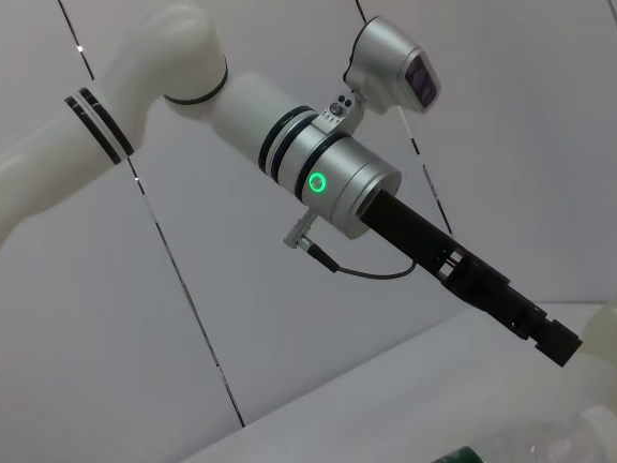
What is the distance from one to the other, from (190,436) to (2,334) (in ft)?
0.929

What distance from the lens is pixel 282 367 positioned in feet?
3.079

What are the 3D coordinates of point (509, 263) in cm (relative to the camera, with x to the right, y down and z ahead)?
(27.6, 4.4, 89.5)

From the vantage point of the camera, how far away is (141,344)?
89.2 centimetres

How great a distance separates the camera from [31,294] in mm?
859

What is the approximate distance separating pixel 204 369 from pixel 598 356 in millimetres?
533

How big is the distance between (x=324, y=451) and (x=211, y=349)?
277 millimetres

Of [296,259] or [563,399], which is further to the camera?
[296,259]

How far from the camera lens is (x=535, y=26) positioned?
70.4 centimetres

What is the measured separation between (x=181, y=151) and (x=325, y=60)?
24.4 centimetres

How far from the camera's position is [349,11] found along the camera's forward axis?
3.082ft

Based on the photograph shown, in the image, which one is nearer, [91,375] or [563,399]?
[563,399]

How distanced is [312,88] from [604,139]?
1.347 feet

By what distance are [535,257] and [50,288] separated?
2.087 feet

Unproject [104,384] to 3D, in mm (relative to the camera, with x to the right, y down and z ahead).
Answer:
(-275, 206, 881)

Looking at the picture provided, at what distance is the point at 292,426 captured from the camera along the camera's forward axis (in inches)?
32.34

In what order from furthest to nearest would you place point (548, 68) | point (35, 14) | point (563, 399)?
point (35, 14) → point (548, 68) → point (563, 399)

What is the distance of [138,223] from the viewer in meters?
0.889

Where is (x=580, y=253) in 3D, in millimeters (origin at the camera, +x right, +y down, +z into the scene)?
(322, 26, 774)

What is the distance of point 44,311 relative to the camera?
2.831 feet

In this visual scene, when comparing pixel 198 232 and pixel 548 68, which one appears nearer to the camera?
pixel 548 68

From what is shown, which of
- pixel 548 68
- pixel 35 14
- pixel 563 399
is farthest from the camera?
pixel 35 14

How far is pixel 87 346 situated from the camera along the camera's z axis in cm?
87.5
